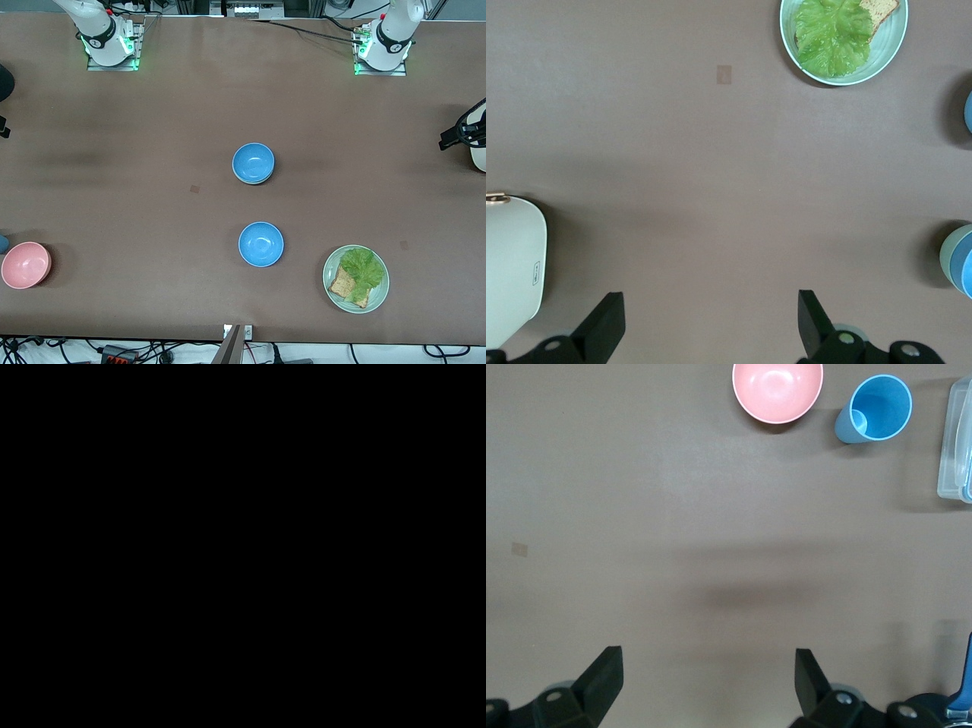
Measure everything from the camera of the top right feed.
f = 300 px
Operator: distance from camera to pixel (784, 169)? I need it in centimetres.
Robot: About 50.9 cm
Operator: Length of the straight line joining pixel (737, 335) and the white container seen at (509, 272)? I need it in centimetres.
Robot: About 39.8 cm
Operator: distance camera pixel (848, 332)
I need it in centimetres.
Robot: About 10.5 cm
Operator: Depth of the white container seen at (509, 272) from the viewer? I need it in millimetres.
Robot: About 414 mm
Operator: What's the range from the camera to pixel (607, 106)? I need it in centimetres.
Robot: About 47.7 cm
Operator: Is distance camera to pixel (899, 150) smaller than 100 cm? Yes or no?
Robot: Yes
